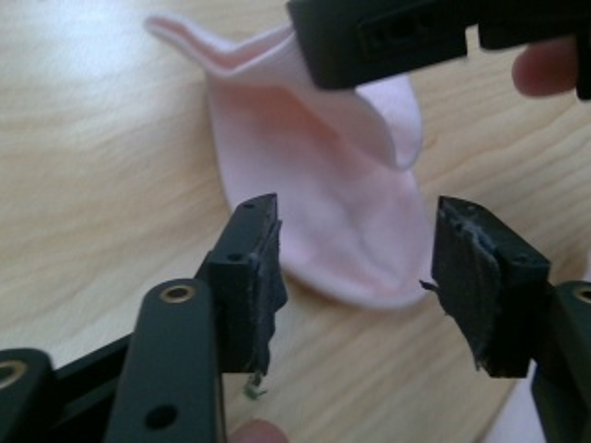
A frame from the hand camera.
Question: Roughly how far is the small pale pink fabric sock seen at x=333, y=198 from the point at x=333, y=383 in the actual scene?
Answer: 6.7 cm

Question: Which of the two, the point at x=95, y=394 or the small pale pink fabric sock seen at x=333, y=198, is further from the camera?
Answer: The small pale pink fabric sock seen at x=333, y=198

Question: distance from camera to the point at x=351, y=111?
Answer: 13.5 cm

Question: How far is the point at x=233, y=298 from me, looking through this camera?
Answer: 7.3 cm

